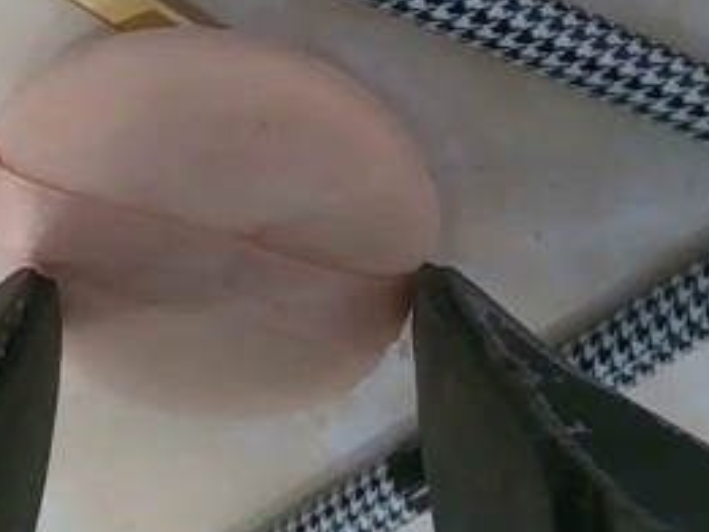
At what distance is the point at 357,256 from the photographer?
14.3 cm

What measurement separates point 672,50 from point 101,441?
0.099 meters

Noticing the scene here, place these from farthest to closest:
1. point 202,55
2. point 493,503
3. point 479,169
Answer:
point 479,169
point 202,55
point 493,503

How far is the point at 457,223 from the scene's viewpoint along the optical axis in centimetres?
15.9

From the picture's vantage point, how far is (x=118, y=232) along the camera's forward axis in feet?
0.461

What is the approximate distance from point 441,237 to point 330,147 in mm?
29

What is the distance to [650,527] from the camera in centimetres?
7.4

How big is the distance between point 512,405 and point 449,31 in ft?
0.179

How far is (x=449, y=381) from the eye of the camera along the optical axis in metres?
0.124

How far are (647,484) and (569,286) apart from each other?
3.19 inches

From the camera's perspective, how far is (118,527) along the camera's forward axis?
7.37 inches

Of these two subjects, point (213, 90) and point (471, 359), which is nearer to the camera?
point (471, 359)

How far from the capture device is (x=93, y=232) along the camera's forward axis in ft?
0.461

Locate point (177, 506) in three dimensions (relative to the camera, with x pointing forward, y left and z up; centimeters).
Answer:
(18.5, 2.8, -3.7)

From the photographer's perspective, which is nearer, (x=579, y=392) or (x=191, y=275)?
(x=579, y=392)

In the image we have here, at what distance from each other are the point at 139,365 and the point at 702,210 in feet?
0.250

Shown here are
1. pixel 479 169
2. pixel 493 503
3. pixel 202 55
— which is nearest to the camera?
pixel 493 503

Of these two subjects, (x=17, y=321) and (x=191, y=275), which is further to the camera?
(x=191, y=275)

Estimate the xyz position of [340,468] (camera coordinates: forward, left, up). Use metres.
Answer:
(0.181, 0.002, -0.030)

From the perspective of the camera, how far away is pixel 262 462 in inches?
7.10

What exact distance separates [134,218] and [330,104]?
0.027 m

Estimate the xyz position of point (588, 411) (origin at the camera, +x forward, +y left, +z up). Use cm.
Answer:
(10.1, -1.9, -1.2)

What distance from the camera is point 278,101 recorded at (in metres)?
0.134
